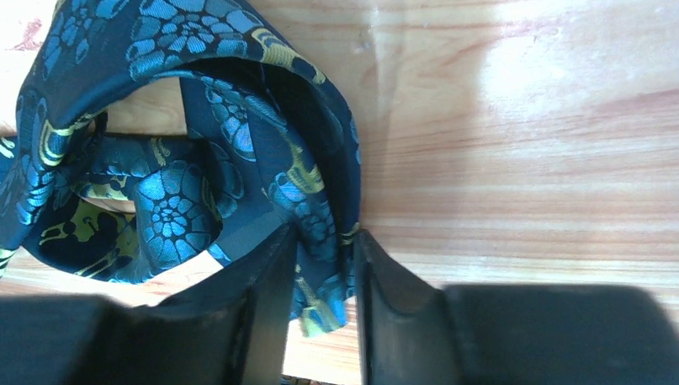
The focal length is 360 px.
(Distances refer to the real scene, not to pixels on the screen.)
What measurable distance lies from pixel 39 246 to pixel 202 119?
0.305 feet

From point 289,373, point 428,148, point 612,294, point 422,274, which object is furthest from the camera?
point 289,373

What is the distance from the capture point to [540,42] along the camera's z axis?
0.101 metres

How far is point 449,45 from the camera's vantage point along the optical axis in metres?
0.107

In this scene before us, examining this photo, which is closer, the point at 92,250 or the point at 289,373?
the point at 92,250

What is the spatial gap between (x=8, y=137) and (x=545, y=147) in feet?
0.780

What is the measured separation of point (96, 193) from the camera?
0.572 ft

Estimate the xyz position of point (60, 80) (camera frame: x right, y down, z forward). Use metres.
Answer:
(-0.080, -0.032, 0.102)

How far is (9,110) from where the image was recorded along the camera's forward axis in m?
0.170

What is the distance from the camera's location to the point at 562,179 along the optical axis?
0.388ft

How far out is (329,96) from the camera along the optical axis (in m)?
0.102

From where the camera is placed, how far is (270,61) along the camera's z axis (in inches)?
3.53

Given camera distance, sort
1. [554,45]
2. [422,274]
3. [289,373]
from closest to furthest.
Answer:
1. [554,45]
2. [422,274]
3. [289,373]

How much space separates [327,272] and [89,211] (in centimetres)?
12.5

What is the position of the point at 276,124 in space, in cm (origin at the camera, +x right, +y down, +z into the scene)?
(-1.8, -2.0, 10.3)

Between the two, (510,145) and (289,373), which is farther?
(289,373)

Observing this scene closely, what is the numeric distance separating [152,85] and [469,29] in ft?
0.388

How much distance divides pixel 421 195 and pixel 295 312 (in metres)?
0.071

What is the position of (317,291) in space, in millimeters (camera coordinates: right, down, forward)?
(-9, 40, 145)

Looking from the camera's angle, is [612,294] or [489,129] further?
[489,129]

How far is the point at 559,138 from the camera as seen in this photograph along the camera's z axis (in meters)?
0.112

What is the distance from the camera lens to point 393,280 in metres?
0.087

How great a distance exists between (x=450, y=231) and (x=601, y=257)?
0.173 ft
